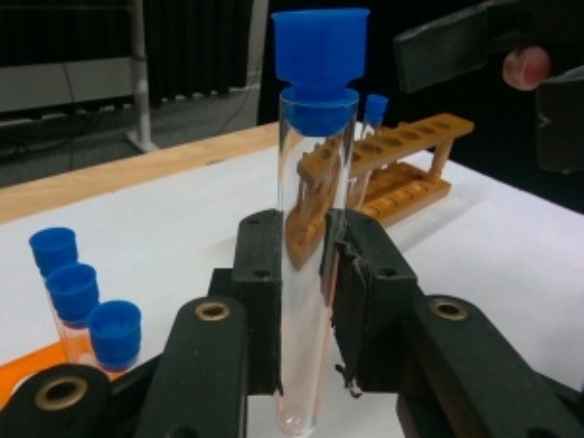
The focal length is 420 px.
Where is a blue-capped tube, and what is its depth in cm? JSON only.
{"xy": [318, 33], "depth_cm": 5.8}
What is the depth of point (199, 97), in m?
2.602
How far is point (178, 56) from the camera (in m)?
2.330
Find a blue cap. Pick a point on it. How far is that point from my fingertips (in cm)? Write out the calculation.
Where the fingertips would meet: pixel (301, 260), depth: about 11.4 cm
Blue cap: pixel (114, 321), depth: about 13.2 cm
Ahead = object depth - fingertip depth = 13.2 - 11.4 = 1.8 cm
Right of the fingertips: about -5.7 cm
Down from the fingertips: about 2.0 cm
Straight-line distance = sqrt(ahead^2 + right^2 + down^2) = sqrt(1.8^2 + (-5.7)^2 + 2.0^2) = 6.3 cm
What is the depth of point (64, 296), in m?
0.138
